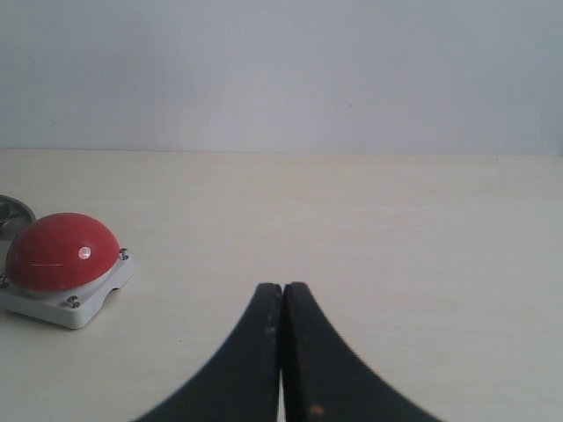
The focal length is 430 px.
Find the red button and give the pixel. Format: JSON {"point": [60, 251]}
